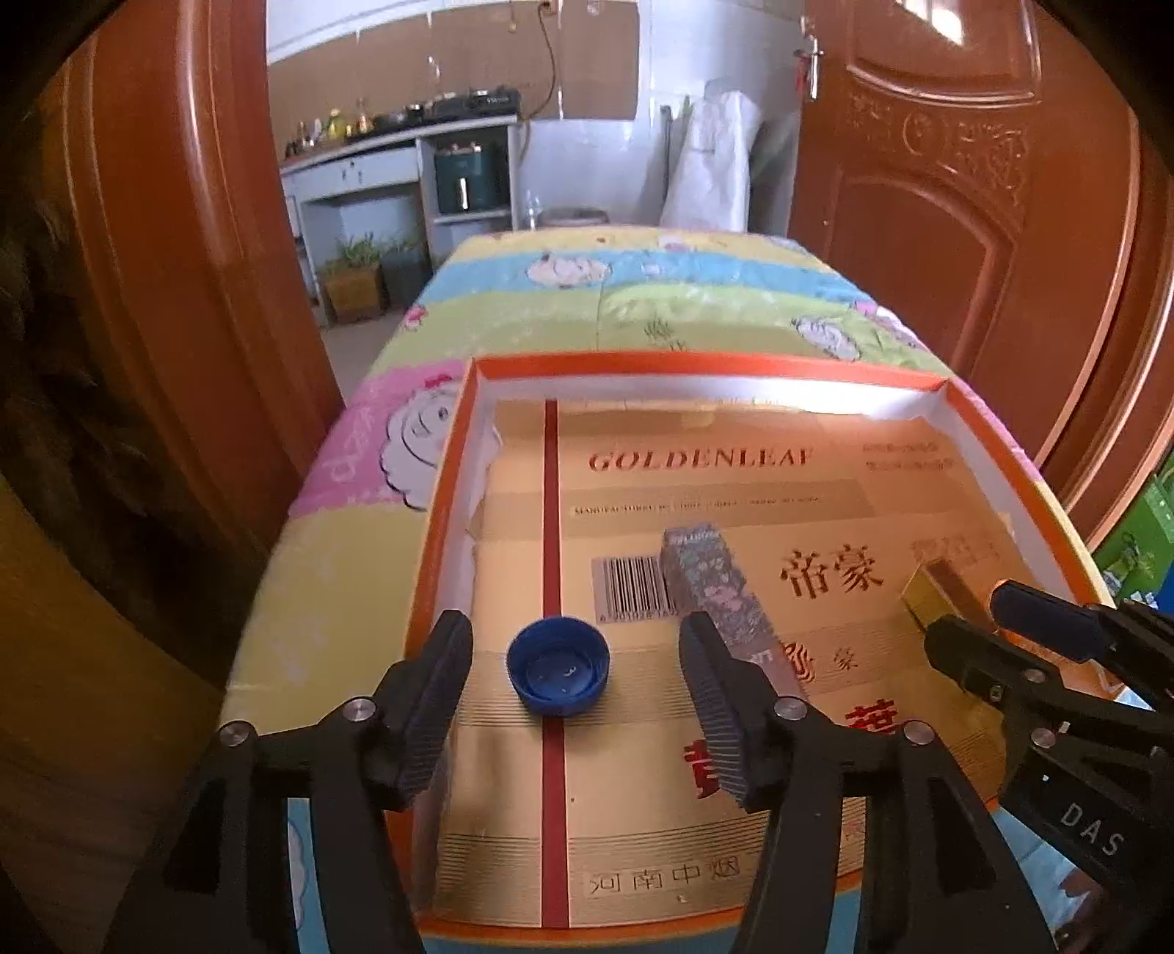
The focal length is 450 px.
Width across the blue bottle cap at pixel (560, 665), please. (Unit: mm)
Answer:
Roughly 31 mm.
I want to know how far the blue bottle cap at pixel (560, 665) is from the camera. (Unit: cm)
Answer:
About 13.4 cm from the camera.
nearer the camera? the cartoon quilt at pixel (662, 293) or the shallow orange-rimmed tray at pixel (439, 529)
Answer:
The shallow orange-rimmed tray is the nearer one.
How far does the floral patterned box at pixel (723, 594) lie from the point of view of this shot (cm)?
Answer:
It's about 13.1 cm away.
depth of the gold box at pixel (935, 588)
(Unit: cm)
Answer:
Approximately 13.0 cm.
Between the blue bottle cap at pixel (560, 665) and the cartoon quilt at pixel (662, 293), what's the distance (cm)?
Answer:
About 33.0 cm apart.
